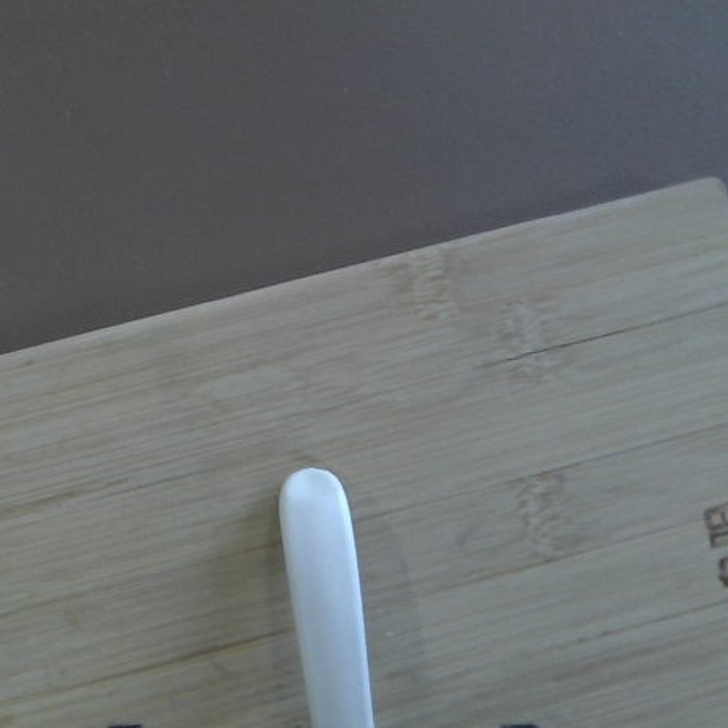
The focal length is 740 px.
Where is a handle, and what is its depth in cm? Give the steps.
Position in the image: (319, 544)
Opposite edges: (293, 604), (361, 594)
Apparent size = √((361 - 293)² + (604 - 594)²) = 69 px
Real size ≈ 1.6 cm
Depth = focal length × real size / apparent size = 740 × 1.6 / 69 = 17.2 cm
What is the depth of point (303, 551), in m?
0.177
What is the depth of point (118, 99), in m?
0.205
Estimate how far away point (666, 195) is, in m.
0.197
